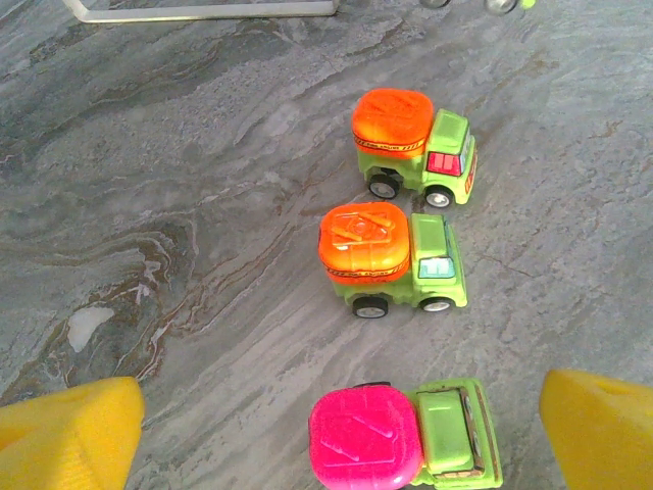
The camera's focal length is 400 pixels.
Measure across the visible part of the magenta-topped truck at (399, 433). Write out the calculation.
Actual span ≈ 5.4 cm
Endpoints: (309, 433), (494, 433)
Apparent span = 494 - 309 = 185 px
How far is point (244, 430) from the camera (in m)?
0.140
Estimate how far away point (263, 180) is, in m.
0.192
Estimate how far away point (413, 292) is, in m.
0.137
